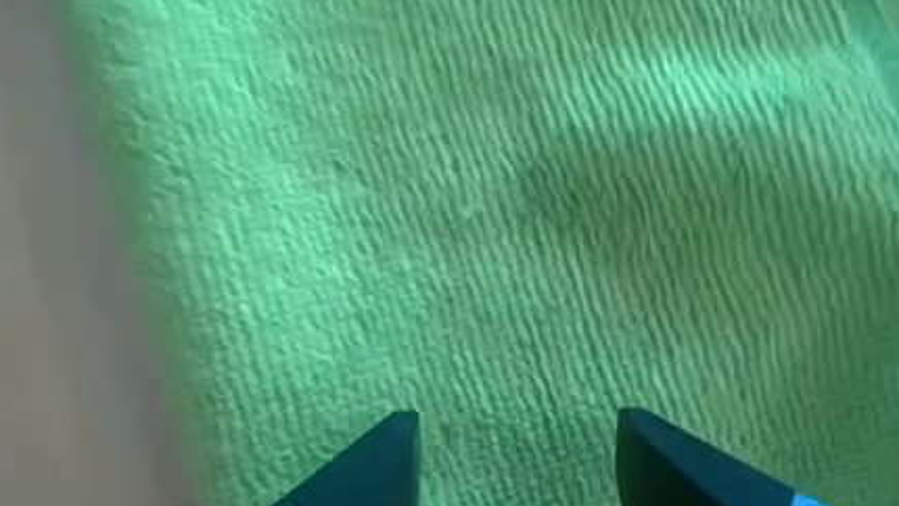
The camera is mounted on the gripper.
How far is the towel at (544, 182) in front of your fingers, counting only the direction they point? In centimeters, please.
3.0 centimeters
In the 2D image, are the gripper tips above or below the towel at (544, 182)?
below
